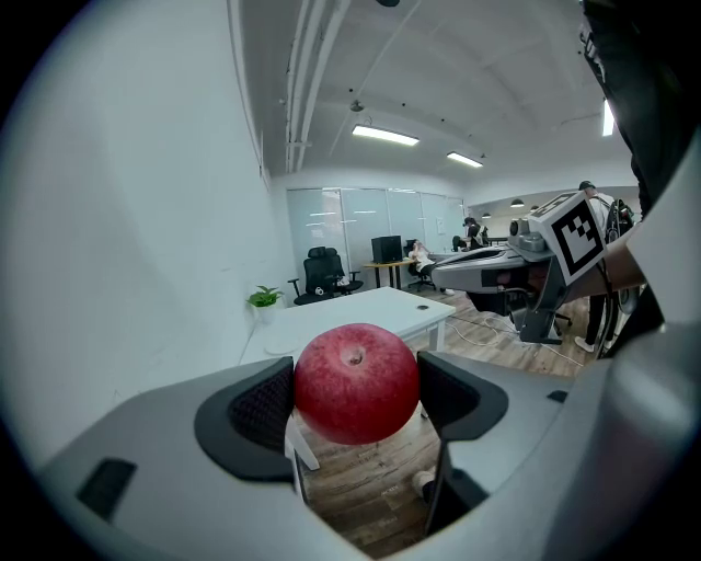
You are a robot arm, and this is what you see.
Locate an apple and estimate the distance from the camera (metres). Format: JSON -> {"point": [356, 384], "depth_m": 0.08}
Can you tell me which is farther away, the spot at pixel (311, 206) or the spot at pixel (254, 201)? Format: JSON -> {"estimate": "spot at pixel (311, 206)"}
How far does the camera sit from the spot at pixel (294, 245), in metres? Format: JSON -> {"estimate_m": 3.11}
